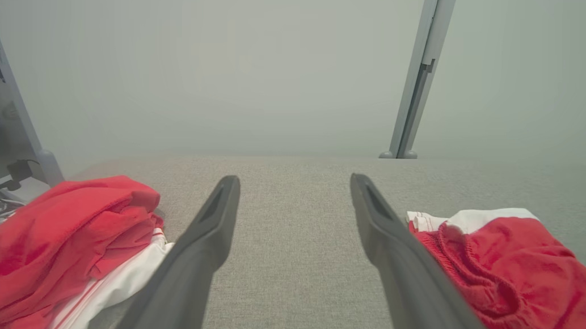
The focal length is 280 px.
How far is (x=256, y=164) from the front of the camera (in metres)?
0.471

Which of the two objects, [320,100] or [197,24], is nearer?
[197,24]

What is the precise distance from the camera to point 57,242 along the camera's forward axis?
0.685ft

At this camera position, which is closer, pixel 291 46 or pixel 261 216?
pixel 261 216

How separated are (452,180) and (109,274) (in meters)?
0.461

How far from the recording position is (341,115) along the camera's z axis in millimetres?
747

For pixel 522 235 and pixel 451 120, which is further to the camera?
pixel 451 120

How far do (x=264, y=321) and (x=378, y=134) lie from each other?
648mm

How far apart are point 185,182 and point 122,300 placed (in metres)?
0.199

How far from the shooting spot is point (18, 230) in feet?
0.769

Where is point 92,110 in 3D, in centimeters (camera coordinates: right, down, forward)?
(-50.6, -13.7, 70.0)

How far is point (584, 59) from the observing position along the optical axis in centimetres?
67.6

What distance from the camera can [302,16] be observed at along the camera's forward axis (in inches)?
24.50

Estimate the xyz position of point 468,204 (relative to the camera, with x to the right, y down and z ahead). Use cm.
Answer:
(24.3, 5.6, 37.5)

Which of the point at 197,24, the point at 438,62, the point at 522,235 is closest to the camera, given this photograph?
the point at 522,235

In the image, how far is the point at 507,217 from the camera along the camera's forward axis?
0.279m

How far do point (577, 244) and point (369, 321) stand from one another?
28.8 centimetres

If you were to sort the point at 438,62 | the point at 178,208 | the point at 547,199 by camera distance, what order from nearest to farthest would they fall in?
1. the point at 178,208
2. the point at 547,199
3. the point at 438,62

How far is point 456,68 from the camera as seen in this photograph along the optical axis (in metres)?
0.694

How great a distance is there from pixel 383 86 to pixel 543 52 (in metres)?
0.417

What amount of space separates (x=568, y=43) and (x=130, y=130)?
1.151 metres

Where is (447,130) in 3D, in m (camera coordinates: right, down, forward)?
(0.445, -0.098, 0.784)

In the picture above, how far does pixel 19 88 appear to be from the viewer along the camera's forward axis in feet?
2.158
